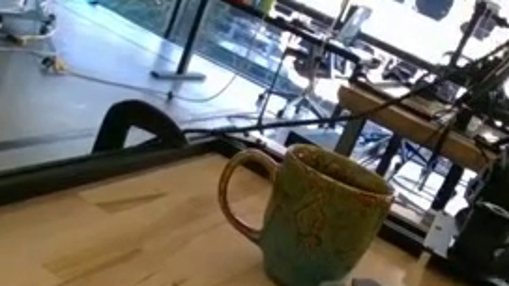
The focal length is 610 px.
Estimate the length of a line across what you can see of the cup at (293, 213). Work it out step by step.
Physical size ≈ 12.3 cm
Opposite edges: (263, 266), (328, 152)
Size in the image = √((328 - 263)² + (266 - 152)²) = 131 px
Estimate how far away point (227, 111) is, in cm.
431.0
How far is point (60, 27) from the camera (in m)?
4.717
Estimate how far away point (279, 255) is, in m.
0.525
